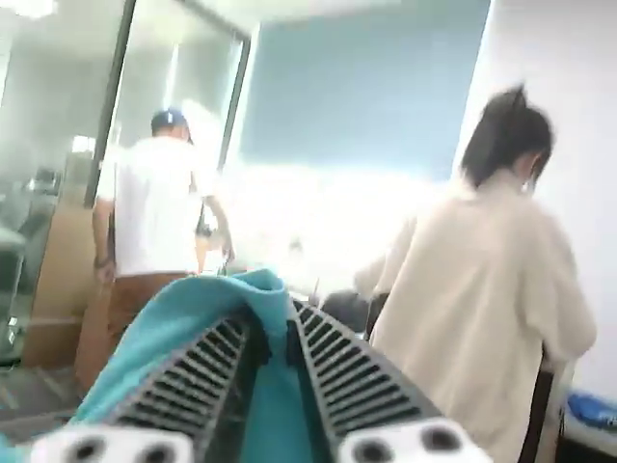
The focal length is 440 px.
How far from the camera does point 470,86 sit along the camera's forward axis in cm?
228.2

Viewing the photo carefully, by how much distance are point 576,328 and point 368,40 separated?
2.282 metres

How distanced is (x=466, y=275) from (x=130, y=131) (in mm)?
2536

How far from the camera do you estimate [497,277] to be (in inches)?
36.42

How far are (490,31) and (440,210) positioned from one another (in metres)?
1.589

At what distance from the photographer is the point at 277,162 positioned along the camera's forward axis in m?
3.087

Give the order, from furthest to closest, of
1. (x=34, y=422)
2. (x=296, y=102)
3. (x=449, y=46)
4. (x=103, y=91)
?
1. (x=296, y=102)
2. (x=103, y=91)
3. (x=449, y=46)
4. (x=34, y=422)

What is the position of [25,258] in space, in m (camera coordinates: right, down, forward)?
(-1.534, 0.175, 2.432)

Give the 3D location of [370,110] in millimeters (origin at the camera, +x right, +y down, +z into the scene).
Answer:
(412, -705, 2666)

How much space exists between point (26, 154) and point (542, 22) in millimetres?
2721

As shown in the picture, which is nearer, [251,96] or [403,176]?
[403,176]

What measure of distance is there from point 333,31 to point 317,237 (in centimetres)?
137.5

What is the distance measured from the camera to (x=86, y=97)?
8.646ft

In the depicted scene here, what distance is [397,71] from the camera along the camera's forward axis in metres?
2.577

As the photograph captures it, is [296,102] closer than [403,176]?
No

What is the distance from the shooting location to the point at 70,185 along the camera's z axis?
2593mm

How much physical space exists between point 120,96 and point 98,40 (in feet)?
1.132

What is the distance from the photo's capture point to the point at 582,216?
1833 mm

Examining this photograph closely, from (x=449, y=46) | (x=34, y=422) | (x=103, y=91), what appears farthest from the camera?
(x=103, y=91)

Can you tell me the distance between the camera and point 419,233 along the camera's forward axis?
1062mm

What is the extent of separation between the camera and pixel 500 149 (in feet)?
3.315

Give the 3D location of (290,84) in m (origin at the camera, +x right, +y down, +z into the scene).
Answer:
(-0.086, -0.999, 3.085)

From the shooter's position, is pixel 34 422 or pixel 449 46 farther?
pixel 449 46
